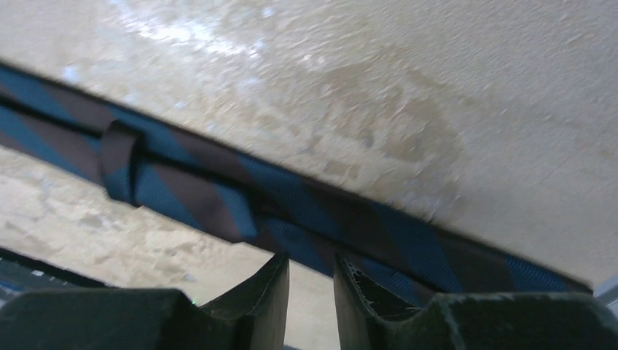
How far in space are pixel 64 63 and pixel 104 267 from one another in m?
0.191

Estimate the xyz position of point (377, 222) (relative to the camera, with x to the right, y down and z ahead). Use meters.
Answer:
(0.028, 0.019, 0.142)

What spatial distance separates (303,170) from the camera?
13.8 cm

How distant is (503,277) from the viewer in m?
0.142

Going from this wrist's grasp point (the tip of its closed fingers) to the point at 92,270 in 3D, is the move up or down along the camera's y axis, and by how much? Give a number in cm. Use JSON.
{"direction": "down", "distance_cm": 4.3}

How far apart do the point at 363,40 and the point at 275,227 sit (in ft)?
0.321

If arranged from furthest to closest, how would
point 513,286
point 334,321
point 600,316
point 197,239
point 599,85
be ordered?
point 334,321 → point 197,239 → point 513,286 → point 599,85 → point 600,316

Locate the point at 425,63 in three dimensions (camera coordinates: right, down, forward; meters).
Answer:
(0.034, -0.036, 0.097)

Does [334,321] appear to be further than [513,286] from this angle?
Yes

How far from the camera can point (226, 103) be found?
12.5 centimetres

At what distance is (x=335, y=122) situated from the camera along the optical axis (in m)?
0.118

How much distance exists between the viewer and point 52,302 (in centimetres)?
3.3

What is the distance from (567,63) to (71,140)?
0.653 feet

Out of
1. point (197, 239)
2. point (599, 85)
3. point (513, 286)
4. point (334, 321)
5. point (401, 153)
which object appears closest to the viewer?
point (599, 85)

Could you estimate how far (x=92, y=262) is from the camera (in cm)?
26.1

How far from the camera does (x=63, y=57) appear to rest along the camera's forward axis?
131 millimetres

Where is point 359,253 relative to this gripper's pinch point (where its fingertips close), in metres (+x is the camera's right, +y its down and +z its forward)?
(0.024, 0.000, 0.009)

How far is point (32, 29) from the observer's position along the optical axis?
126mm

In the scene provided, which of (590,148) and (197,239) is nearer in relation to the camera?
(590,148)

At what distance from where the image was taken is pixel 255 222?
6.12 inches

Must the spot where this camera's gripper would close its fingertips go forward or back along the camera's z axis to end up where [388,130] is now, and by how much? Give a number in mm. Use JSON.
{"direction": "back", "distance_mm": 31}

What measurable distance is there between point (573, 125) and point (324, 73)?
80mm

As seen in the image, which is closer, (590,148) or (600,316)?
(600,316)

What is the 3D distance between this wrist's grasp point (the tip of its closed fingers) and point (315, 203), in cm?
2.5

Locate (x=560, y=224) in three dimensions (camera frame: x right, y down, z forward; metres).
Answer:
(0.096, 0.018, 0.122)

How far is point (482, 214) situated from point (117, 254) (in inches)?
9.80
